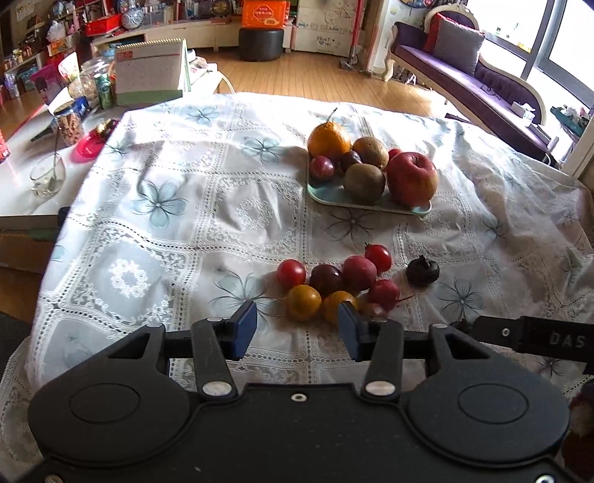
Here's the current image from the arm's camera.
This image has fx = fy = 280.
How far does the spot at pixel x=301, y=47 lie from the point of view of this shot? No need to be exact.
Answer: 2251 mm
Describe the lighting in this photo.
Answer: Bright daylight from the window
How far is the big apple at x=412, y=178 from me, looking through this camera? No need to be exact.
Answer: 340 mm
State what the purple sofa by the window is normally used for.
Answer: Sitting or lounging
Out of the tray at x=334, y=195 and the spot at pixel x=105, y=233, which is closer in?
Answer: the spot at pixel x=105, y=233
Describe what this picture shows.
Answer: A black two-fingered gripper reaches toward a pile of small red, dark and orange fruits on a patterned tablecloth, with a plate of more fruit behind them and a living space in the background.
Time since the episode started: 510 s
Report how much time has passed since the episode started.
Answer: 510 s
